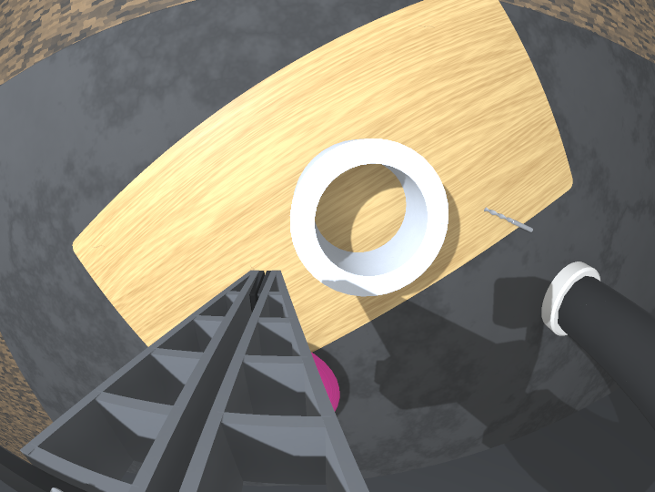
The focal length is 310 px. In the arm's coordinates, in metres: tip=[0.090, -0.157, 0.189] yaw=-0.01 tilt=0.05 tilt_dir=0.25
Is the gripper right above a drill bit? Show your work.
Drill bit: pixel (509, 220)
Spot straight below the gripper: (281, 223)
Offset right in the image ≈ 0.206 m
Offset up in the image ≈ 0.003 m
Image right, in the arm's axes = (cos(yaw), sin(yaw)) = (cos(-0.01), sin(-0.01)) = (1.000, -0.010)
Image up, in the arm's axes = (-sin(yaw), cos(yaw)) = (0.010, 1.000)
Move = offset right * image right + offset up * image up = 0.206 * (1.000, -0.010) + 0.003 * (0.010, 1.000) = (0.206, 0.001) m
Target = tip + move = (0.090, -0.157) + (0.206, 0.001) = (0.296, -0.156) m
Distance to move = sqrt(0.206^2 + 0.001^2) = 0.206 m
Lined up (within 0.02 m)? 0.206 >= 0.02, so no
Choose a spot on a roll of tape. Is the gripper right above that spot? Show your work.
Roll of tape: pixel (398, 251)
Spot straight below the gripper: (281, 223)
Offset right in the image ≈ 0.088 m
Offset up in the image ≈ -0.016 m
Image right, in the arm's axes = (cos(yaw), sin(yaw)) = (cos(-0.01), sin(-0.01)) = (1.000, -0.010)
Image up, in the arm's axes = (-sin(yaw), cos(yaw)) = (0.010, 1.000)
Move = offset right * image right + offset up * image up = 0.088 * (1.000, -0.010) + (-0.016) * (0.010, 1.000) = (0.088, -0.017) m
Target = tip + move = (0.090, -0.157) + (0.088, -0.017) = (0.178, -0.174) m
Distance to move = sqrt(0.088^2 + (-0.017)^2) = 0.090 m
Lined up (within 0.02 m)? 0.090 >= 0.02, so no
